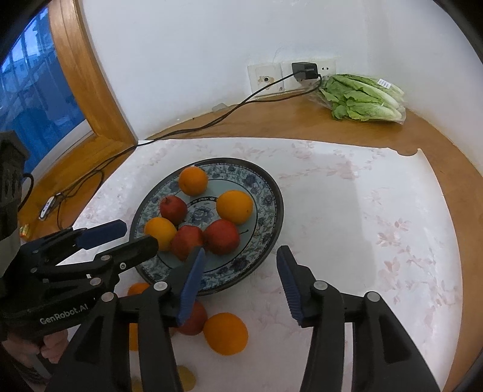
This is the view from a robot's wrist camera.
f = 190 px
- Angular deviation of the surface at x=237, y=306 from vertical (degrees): 90°
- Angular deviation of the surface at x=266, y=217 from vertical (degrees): 66°
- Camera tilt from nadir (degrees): 44°
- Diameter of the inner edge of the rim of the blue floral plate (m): 0.163 m
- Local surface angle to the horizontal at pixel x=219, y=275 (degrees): 25°
